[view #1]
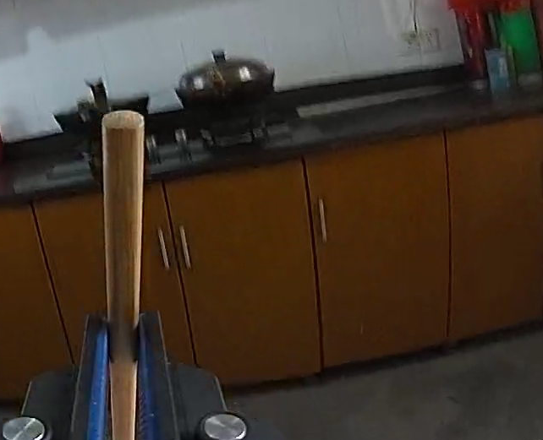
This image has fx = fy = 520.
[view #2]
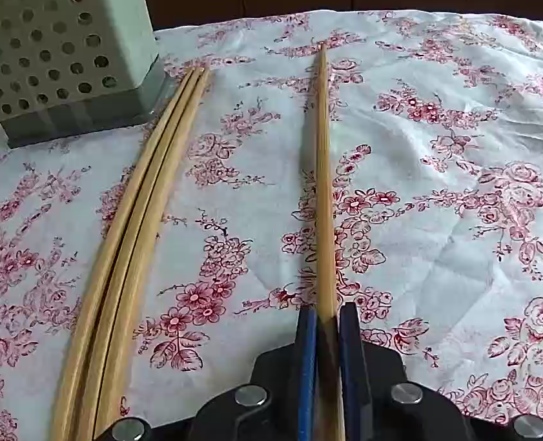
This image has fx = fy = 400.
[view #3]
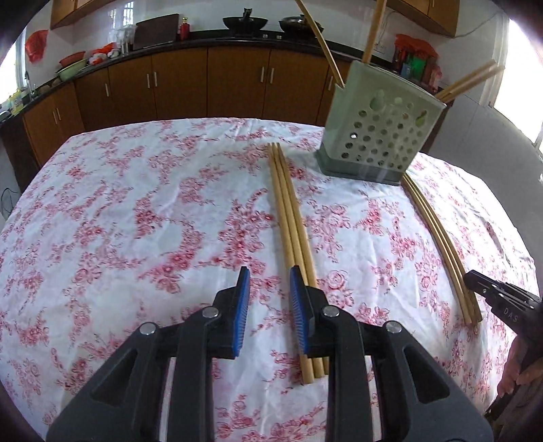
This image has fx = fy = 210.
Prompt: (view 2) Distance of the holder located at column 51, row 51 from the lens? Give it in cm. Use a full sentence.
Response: The distance between the lens and the holder located at column 51, row 51 is 19 cm.

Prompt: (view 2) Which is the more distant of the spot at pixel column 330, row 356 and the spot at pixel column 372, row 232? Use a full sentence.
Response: Of the spot at pixel column 330, row 356 and the spot at pixel column 372, row 232, the one farther from the camera is the spot at pixel column 372, row 232.

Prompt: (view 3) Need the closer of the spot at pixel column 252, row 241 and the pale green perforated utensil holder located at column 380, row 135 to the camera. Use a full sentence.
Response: Of the spot at pixel column 252, row 241 and the pale green perforated utensil holder located at column 380, row 135, nearest the camera position is the spot at pixel column 252, row 241.

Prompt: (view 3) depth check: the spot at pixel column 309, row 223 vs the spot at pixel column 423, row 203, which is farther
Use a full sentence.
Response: Seen from the camera, of the spot at pixel column 309, row 223 and the spot at pixel column 423, row 203 the further one is the spot at pixel column 423, row 203.

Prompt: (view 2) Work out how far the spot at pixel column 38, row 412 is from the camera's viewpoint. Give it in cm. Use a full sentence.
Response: Along the camera's viewing axis, the spot at pixel column 38, row 412 is 12 cm out.

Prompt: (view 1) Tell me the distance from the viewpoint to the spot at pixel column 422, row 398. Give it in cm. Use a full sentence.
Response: The image puts the spot at pixel column 422, row 398 at a depth of 142 cm.

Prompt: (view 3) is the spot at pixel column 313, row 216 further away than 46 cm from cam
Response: No

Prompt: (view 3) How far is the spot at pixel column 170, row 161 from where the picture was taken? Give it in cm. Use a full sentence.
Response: The spot at pixel column 170, row 161 appears at a camera distance of 22 cm.

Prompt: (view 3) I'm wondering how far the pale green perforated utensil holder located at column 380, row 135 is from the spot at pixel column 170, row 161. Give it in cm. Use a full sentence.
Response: Measured point to point, the spot at pixel column 170, row 161 and the pale green perforated utensil holder located at column 380, row 135 are 25 cm apart.

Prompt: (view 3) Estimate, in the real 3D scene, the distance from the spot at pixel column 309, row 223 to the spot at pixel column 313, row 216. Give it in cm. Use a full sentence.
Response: The segment joining the spot at pixel column 309, row 223 and the spot at pixel column 313, row 216 has a length of 1 cm.

